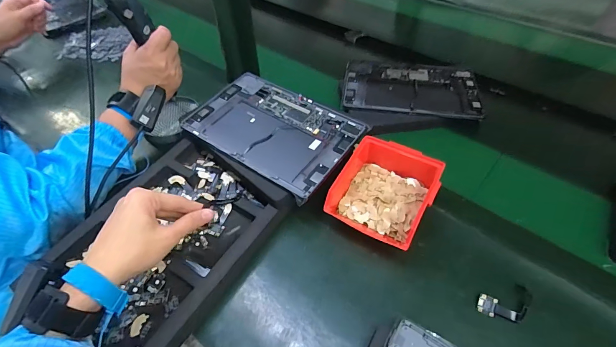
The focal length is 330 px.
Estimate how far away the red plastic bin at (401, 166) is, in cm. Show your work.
Opposite edges: (406, 145), (362, 233)
Real size ~ 14.1 cm
Apparent size = sqrt((406 - 362)**2 + (233 - 145)**2) = 98 px
Distance from the camera = focal length * real size / apparent size = 330 * 14.1 / 98 = 47.5 cm
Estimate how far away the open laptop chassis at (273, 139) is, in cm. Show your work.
Opposite edges: (215, 95), (332, 171)
Real size ~ 22.8 cm
Apparent size = sqrt((332 - 215)**2 + (171 - 95)**2) = 140 px
Distance from the camera = focal length * real size / apparent size = 330 * 22.8 / 140 = 53.7 cm
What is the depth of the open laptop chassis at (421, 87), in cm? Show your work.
Opposite edges: (341, 84), (480, 97)
Real size ~ 28.3 cm
Apparent size = sqrt((480 - 341)**2 + (97 - 84)**2) = 140 px
Distance from the camera = focal length * real size / apparent size = 330 * 28.3 / 140 = 66.7 cm
